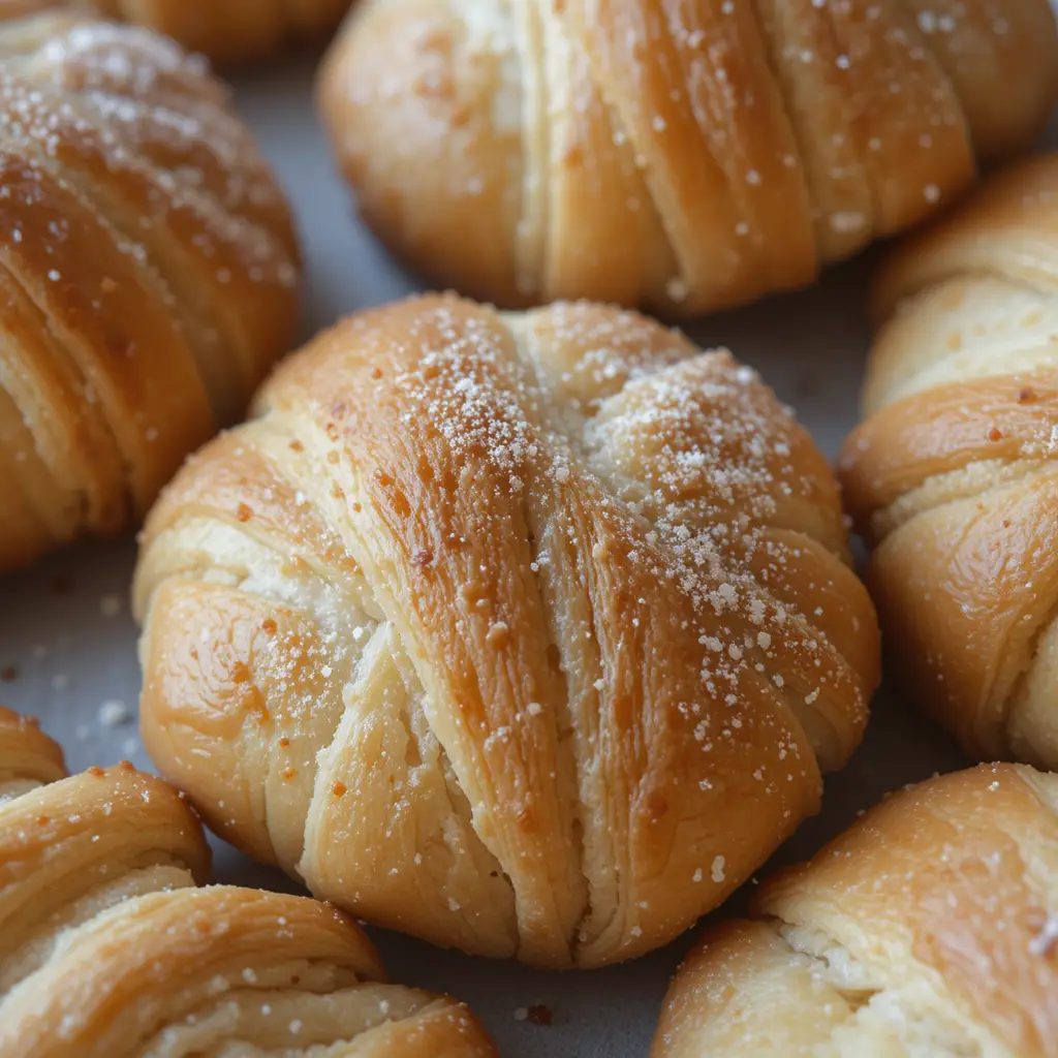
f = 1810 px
Input: What's the minimum gripper opening that fits around the crescent roll located at (504,629)? No need to be exact.
Output: about 0.09 metres
